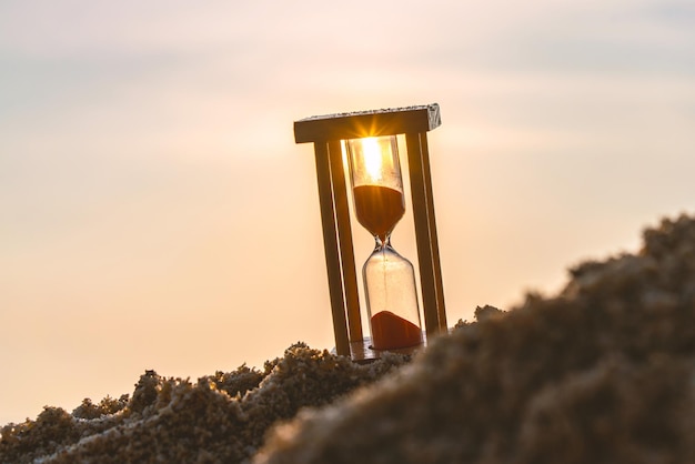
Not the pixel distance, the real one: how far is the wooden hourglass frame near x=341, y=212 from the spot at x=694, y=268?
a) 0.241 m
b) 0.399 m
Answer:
a
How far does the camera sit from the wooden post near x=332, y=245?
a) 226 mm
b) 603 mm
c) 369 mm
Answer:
b
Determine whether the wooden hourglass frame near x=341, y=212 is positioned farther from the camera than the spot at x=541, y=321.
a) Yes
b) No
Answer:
a
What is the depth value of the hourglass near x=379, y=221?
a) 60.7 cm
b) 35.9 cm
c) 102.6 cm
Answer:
a
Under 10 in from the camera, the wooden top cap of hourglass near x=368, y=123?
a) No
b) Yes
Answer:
a
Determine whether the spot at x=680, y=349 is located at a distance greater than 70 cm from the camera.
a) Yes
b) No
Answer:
b
